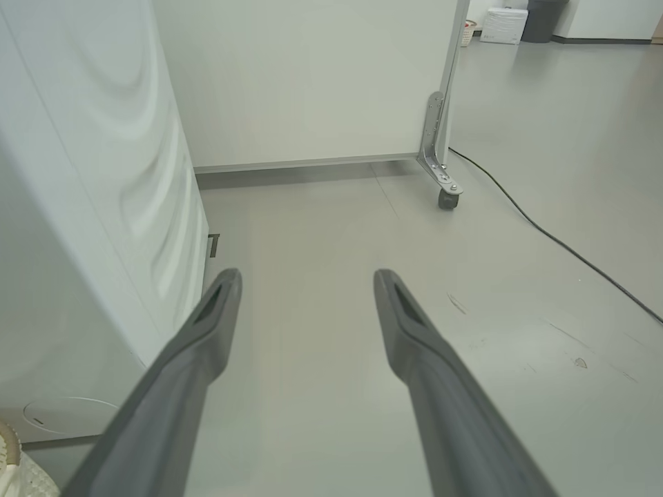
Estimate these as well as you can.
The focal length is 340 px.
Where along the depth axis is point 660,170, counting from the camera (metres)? About 1.149 m.
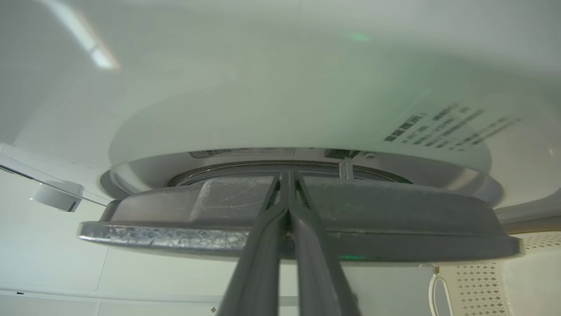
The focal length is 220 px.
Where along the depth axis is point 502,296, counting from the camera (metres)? About 0.365 m.
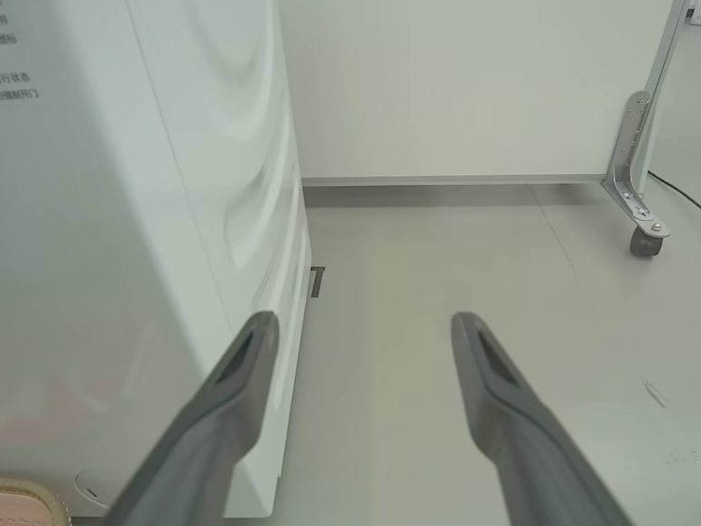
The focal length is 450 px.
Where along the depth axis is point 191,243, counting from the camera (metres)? About 0.277 m.
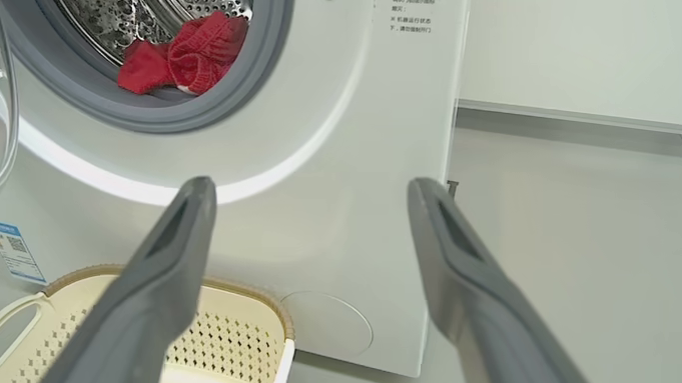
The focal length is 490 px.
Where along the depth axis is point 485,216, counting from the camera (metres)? About 0.881 m.
